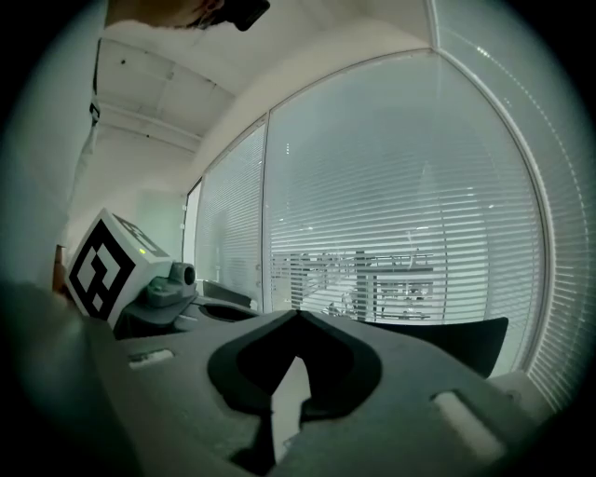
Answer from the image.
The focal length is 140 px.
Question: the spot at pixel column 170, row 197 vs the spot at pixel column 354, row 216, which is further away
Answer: the spot at pixel column 170, row 197

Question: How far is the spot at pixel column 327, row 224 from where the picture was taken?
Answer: 51.7cm

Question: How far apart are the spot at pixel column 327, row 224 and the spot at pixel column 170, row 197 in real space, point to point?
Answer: 251.5cm

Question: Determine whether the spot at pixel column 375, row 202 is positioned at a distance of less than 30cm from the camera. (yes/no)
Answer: no

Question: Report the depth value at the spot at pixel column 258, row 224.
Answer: 73.4cm

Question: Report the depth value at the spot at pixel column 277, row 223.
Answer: 66.3cm

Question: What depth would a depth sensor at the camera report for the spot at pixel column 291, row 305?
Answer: 58.0cm

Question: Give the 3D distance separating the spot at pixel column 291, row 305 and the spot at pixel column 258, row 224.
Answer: 43.7cm

